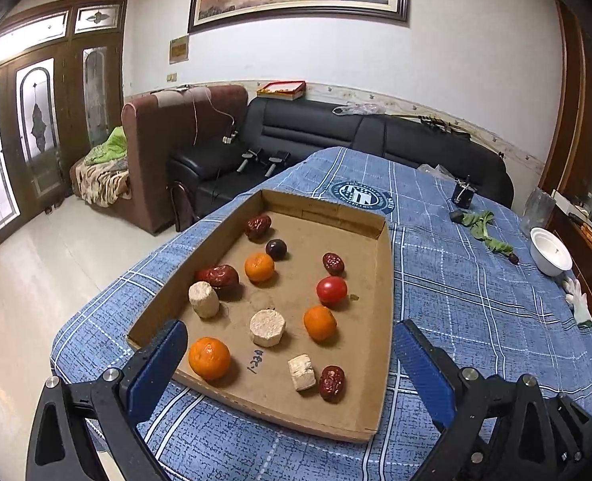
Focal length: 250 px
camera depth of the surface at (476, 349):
212 mm.
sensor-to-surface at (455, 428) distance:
41 mm.
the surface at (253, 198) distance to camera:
364 mm.
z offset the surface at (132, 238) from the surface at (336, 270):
1177 mm.
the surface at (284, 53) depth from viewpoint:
1432 mm.
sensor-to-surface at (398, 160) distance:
1265 mm.
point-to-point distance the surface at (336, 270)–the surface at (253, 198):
169 mm.
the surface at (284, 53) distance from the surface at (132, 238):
1741 mm.
